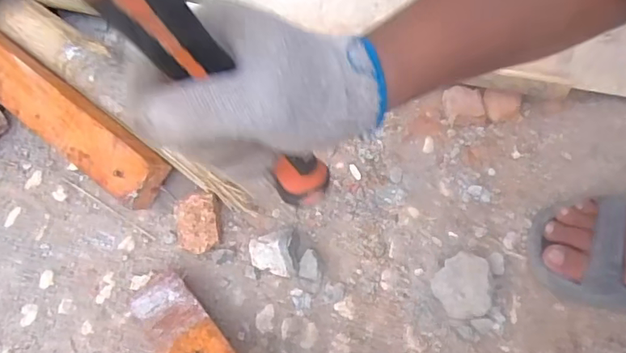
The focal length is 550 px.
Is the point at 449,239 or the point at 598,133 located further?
the point at 598,133

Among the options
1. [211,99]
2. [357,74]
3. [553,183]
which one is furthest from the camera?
[553,183]

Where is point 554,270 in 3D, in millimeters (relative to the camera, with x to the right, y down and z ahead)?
(235, 91, 530)

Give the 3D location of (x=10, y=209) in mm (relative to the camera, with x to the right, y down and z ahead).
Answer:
(-338, 37, 609)

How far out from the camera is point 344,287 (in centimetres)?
56.1

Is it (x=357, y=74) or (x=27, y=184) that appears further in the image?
(x=27, y=184)

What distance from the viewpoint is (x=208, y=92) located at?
0.798ft

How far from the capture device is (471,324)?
54.1cm

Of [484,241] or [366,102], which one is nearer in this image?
[366,102]

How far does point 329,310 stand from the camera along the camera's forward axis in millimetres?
554

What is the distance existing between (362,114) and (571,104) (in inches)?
17.52

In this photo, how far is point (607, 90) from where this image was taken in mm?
619

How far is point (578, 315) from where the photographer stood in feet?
1.777

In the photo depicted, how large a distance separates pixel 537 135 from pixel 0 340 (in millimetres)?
625

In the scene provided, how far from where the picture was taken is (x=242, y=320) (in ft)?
1.817

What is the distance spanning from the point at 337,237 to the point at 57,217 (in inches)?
12.27

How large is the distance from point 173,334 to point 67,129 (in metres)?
0.260

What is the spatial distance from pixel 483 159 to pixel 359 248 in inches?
7.01

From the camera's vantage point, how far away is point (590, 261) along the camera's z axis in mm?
520

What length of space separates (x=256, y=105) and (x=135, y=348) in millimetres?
391

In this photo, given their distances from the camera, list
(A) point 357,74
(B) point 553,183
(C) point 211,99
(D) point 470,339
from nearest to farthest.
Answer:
(C) point 211,99 < (A) point 357,74 < (D) point 470,339 < (B) point 553,183

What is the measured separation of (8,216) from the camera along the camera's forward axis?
606 millimetres

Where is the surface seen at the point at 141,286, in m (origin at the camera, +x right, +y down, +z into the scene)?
(-0.179, 0.114, 0.568)
